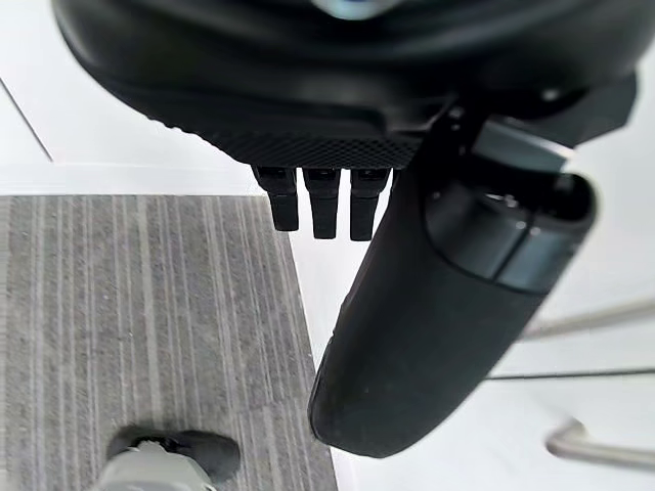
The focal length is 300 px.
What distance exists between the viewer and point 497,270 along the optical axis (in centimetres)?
4.8

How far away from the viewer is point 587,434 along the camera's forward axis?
0.599 ft

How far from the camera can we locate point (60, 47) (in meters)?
0.308

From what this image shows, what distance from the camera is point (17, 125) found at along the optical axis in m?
0.379

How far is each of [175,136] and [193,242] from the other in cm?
21.9

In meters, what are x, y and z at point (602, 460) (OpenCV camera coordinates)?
(0.152, 0.118, 0.174)

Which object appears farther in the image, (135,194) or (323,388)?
(135,194)

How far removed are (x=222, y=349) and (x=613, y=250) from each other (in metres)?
0.578

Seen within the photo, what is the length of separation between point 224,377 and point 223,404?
0.044 m

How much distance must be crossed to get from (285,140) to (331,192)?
6.5 cm

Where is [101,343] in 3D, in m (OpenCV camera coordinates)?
(-0.401, 0.140, 0.508)

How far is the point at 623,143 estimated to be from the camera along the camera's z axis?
15.3cm

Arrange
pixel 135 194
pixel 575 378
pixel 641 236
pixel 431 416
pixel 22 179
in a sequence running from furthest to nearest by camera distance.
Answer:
pixel 135 194, pixel 22 179, pixel 575 378, pixel 641 236, pixel 431 416

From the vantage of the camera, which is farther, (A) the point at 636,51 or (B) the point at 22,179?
(B) the point at 22,179

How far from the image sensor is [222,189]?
2.030 feet

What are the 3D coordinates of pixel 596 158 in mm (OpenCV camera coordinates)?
(137, -55, 164)

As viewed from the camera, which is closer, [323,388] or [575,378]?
[323,388]

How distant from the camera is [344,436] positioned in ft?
0.262

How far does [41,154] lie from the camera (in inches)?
17.15

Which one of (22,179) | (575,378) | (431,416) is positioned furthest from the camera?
(22,179)

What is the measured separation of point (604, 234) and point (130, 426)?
643 mm

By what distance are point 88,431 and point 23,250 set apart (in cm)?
31.6

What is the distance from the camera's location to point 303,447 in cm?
56.5
